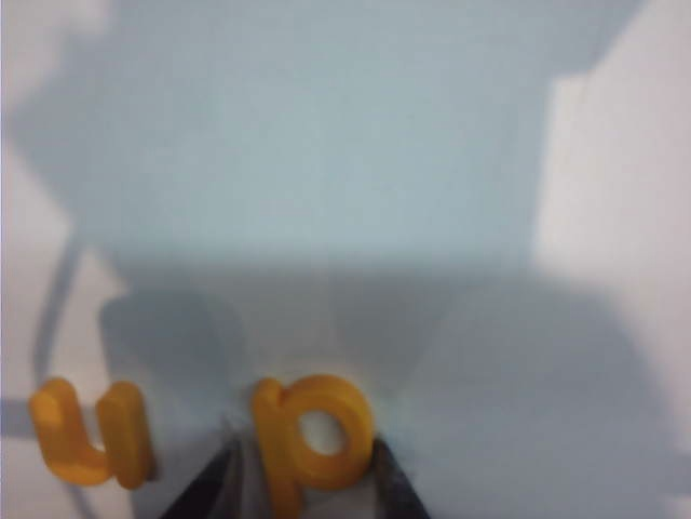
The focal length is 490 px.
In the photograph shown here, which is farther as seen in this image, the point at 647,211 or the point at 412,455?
the point at 412,455

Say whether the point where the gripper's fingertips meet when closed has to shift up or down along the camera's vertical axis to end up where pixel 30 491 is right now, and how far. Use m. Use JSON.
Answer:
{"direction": "down", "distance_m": 0.017}

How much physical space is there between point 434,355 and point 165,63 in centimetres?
6.8

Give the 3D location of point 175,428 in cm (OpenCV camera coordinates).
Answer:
(-3.7, 3.6, 10.3)

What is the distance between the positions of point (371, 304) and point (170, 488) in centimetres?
6.4

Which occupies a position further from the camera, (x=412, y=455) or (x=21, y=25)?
(x=412, y=455)

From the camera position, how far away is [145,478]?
0.346 feet

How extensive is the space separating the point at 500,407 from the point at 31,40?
0.339 feet

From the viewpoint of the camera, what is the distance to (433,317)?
0.291 ft

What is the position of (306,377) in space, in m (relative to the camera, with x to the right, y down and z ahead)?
(-0.009, 0.023, 0.095)

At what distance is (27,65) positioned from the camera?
0.266 ft

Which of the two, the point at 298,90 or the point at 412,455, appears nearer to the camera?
the point at 298,90

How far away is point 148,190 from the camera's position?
86mm

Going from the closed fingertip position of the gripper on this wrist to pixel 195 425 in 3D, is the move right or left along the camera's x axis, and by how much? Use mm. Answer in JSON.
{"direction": "left", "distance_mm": 23}

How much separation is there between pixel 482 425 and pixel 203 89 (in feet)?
0.258

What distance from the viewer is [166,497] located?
11.0 centimetres

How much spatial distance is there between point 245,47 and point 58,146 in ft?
0.123

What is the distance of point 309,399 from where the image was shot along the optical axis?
0.091 m

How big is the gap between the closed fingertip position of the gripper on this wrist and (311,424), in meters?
0.005

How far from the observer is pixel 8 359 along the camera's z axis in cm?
10.2

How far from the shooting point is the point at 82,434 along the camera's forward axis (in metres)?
0.105

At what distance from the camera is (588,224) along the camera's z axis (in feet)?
0.263

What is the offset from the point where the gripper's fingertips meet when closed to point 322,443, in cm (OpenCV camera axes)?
(0.3, 0.0, 0.2)

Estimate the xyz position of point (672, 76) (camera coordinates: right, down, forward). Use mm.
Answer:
(47, -27, 72)
